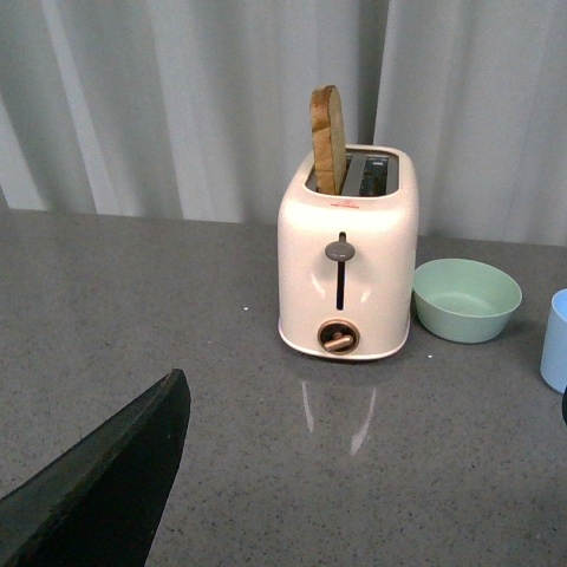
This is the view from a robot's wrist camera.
### Is the TCP nearer the bread slice or the cream toaster?
the cream toaster

